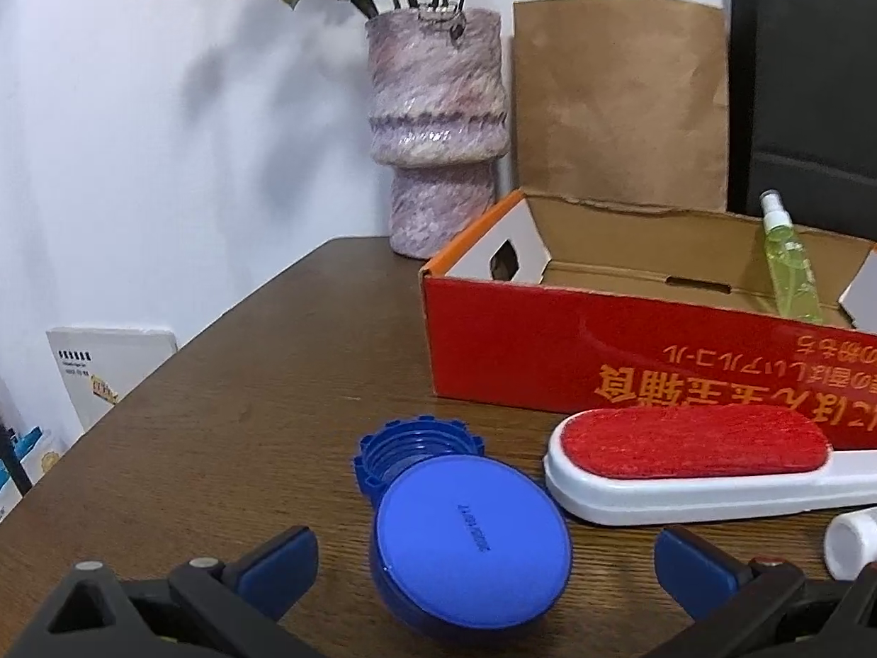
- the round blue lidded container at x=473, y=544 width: 2.5 inches
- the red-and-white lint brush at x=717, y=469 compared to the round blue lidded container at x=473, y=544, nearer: the round blue lidded container
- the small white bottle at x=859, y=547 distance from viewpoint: 6.1 inches
